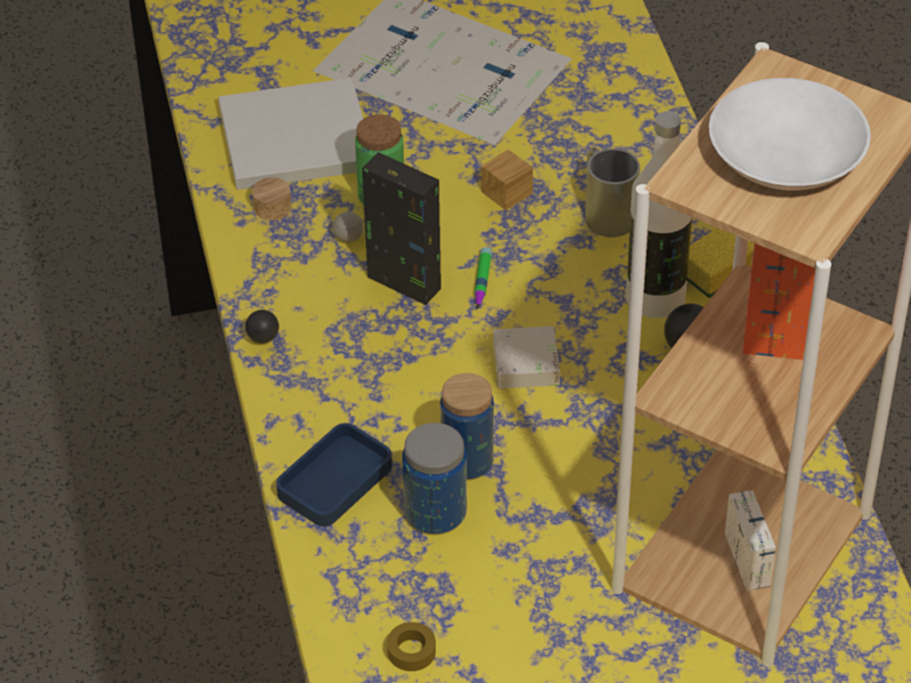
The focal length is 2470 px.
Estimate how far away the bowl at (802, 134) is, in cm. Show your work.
Real span ≈ 15.3 cm
Endpoints: (710, 134), (869, 134)
Span in the image = 869 - 710 = 159 px
Depth = focal length × real span / span in the image = 2470 × 15.3 / 159 = 237.7 cm
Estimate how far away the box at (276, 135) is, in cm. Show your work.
Real span ≈ 17.8 cm
Endpoints: (226, 143), (357, 124)
Span in the image = √((357 - 226)² + (143 - 124)²) = 132 px
Depth = focal length × real span / span in the image = 2470 × 17.8 / 132 = 333.1 cm
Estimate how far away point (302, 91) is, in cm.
339.5
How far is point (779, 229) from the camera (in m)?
2.33
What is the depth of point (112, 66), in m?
4.87
